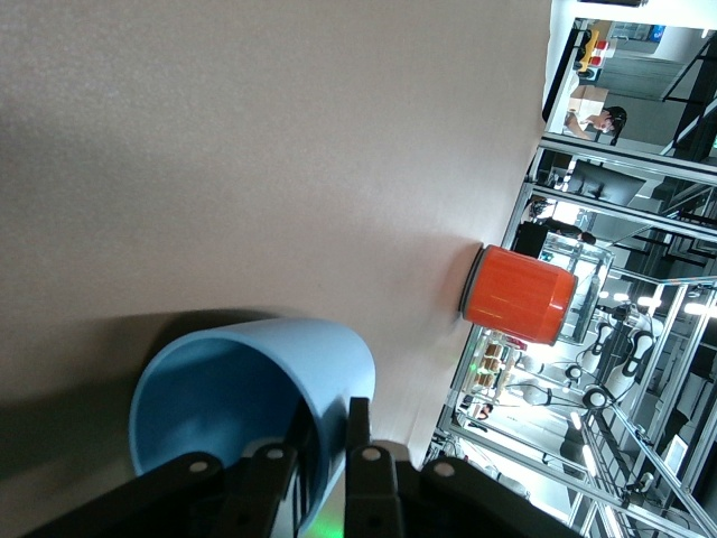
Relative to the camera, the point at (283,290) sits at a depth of 0.234 m.
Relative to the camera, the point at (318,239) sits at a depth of 0.251 m.
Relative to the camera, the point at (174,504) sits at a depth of 0.101 m.
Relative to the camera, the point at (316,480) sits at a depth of 0.141 m.
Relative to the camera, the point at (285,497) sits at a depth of 0.102 m.
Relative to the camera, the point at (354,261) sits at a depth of 0.313 m.
